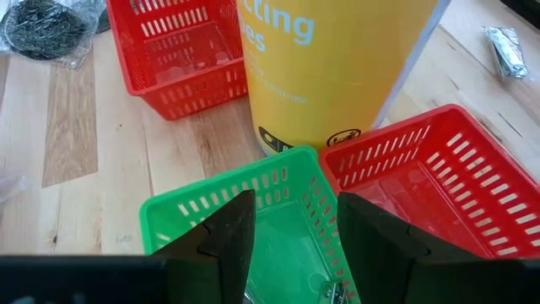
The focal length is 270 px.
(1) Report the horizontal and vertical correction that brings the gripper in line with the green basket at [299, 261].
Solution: 0.01 m to the right; 0.09 m down.
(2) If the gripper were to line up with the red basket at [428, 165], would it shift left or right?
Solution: Right.
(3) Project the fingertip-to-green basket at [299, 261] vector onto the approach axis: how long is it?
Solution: Around 0.06 m.
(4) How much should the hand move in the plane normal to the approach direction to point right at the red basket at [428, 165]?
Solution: 0.12 m to the right; 0.03 m down.
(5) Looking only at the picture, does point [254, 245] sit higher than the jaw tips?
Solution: No.
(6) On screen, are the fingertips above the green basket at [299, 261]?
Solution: Yes.
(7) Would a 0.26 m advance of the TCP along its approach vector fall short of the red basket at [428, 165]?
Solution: No.
